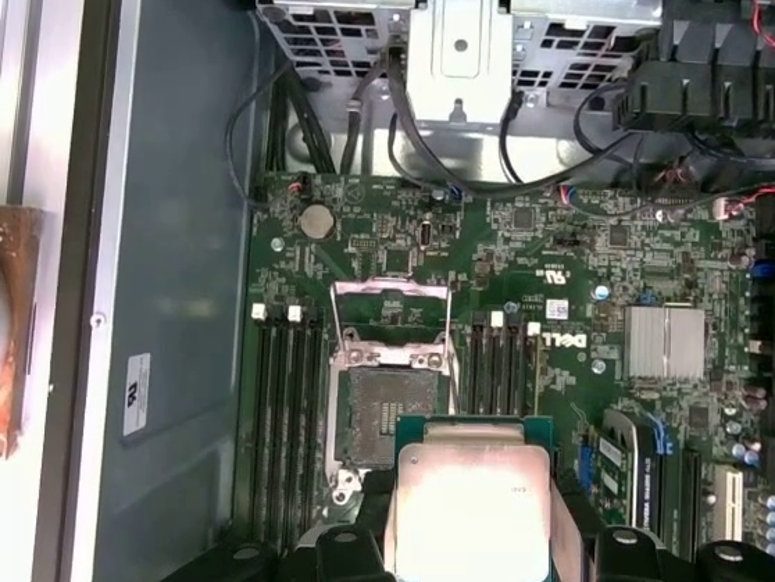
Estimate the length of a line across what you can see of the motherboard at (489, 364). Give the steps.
True size ≈ 30.1 cm
Opposite edges: (244, 360), (749, 370)
Size in the image = √((749 − 244)² + (370 − 360)²) = 505 px
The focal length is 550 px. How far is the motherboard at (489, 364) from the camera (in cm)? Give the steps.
Distance from the camera = focal length × true size ÷ size in the image = 550 × 30.1 ÷ 505 = 32.8 cm
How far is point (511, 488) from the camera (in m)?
0.15
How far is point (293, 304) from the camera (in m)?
0.33
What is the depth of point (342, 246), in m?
0.33
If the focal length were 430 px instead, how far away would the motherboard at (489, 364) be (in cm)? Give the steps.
Distance from the camera = focal length × true size ÷ size in the image = 430 × 30.1 ÷ 505 = 25.6 cm
